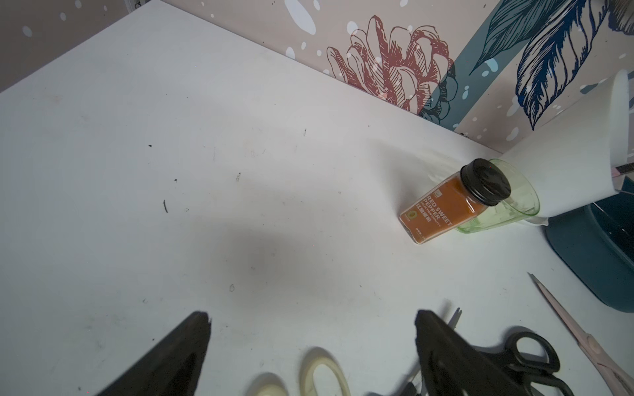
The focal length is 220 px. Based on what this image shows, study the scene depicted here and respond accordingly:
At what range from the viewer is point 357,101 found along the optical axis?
39.1cm

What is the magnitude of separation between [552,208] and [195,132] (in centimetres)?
48.7

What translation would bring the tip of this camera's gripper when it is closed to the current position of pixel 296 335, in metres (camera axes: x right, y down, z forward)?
(-0.014, 0.066, 0.099)

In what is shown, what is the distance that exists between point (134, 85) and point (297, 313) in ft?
1.03

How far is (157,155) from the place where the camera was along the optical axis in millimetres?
237

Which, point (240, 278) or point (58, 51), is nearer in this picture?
point (240, 278)

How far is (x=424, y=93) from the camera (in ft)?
1.45

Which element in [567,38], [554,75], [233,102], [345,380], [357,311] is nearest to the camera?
[345,380]

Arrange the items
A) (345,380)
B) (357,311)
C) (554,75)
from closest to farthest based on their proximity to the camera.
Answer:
(345,380), (357,311), (554,75)

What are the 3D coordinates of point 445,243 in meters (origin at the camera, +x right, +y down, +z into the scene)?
(0.176, 0.062, 0.295)

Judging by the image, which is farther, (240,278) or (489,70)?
(489,70)

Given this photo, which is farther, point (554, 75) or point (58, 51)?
point (554, 75)

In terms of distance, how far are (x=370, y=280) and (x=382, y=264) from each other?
2.5 cm

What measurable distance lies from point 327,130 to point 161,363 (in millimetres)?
307

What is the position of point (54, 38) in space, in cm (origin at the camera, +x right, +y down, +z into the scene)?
(-35.5, -20.0, 30.5)

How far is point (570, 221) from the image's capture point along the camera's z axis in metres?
0.34

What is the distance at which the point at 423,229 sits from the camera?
261 mm

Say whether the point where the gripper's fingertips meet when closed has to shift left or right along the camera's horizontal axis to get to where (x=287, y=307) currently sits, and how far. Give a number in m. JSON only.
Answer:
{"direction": "left", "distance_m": 0.023}

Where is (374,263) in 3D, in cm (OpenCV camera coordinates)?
(6.9, 7.4, 25.0)

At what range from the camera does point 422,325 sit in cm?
9.0

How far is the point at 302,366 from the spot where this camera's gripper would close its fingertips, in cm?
12.3

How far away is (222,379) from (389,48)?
487mm

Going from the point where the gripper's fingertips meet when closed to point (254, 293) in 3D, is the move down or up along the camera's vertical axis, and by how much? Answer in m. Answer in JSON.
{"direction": "down", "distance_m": 0.034}

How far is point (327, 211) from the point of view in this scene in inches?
10.41

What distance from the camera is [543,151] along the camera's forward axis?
29.7 cm

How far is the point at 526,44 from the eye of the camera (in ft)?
1.20

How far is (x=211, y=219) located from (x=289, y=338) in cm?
12.6
